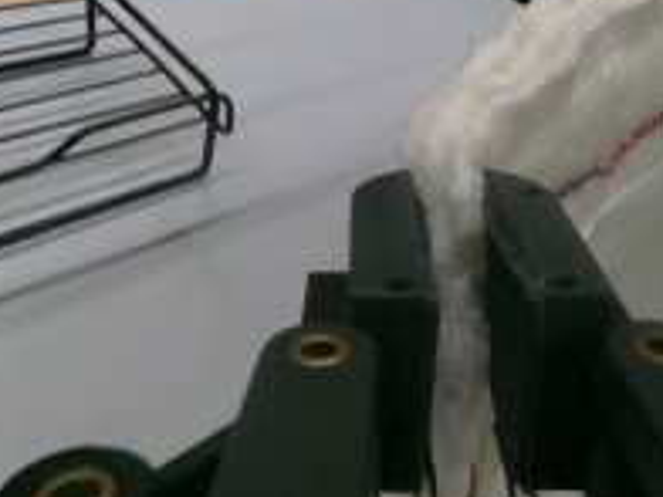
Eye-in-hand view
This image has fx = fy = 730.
Would you say the spot at (x=174, y=1) sits under 900 mm away from the camera? Return a boolean. -> true
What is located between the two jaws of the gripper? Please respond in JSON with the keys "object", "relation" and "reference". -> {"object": "cloth", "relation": "between", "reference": "gripper jaws"}
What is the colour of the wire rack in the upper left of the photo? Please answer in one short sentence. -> The wire rack is black.
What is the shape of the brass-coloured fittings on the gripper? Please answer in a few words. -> Round rings
